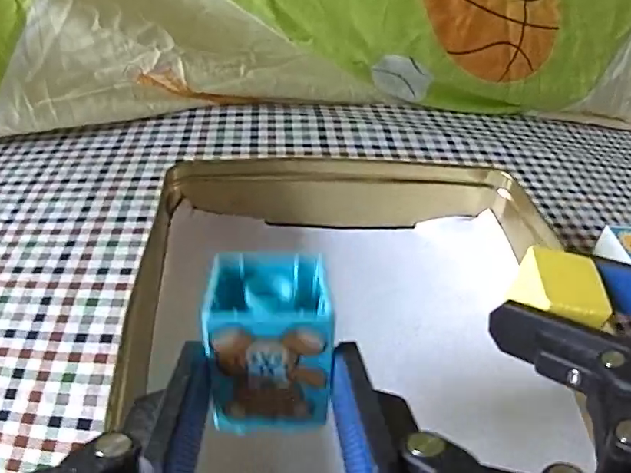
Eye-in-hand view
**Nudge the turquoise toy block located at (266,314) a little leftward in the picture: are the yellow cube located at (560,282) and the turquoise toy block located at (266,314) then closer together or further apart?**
further apart

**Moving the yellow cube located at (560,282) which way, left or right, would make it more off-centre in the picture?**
right

